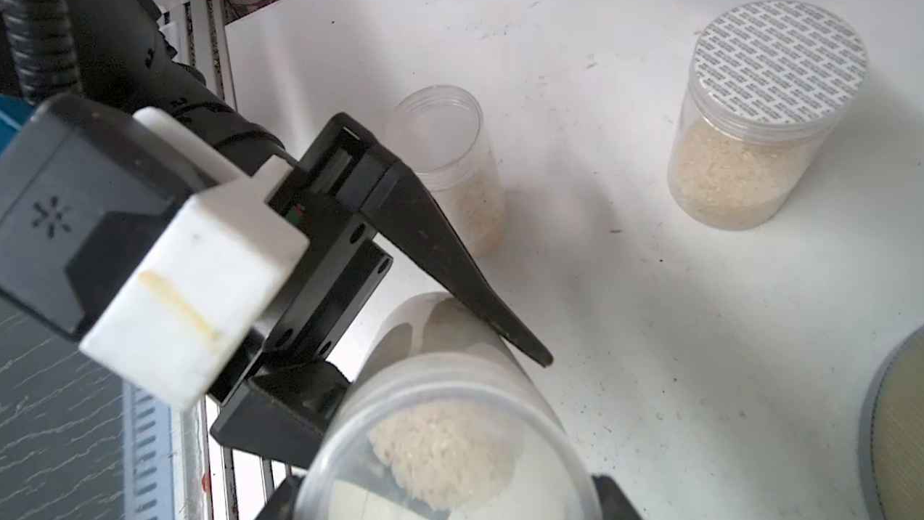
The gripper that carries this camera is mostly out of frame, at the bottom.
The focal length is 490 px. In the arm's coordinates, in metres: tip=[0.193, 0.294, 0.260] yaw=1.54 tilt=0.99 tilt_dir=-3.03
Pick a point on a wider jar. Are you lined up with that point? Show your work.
Wider jar: at (778, 69)
Spot straight below the gripper: (532, 514)
Error right in the image ≈ 0.155 m
Error up in the image ≈ 0.198 m
Image right, in the arm's axes = (cos(yaw), sin(yaw)) = (cos(1.54), sin(1.54)) = (0.031, 1.000)
Image up, in the arm's axes = (-sin(yaw), cos(yaw)) = (-1.000, 0.031)
Move = error right × image right + error up × image up = 0.155 × (0.031, 1.000) + 0.198 × (-1.000, 0.031) = (-0.193, 0.161) m
Goal = tip + move = (0.193, 0.294) + (-0.193, 0.161) = (0.000, 0.455) m
Distance to move = √((-0.193)² + 0.161²) = 0.251 m
Lined up (within 0.02 m)? 0.251 ≥ 0.02, so no
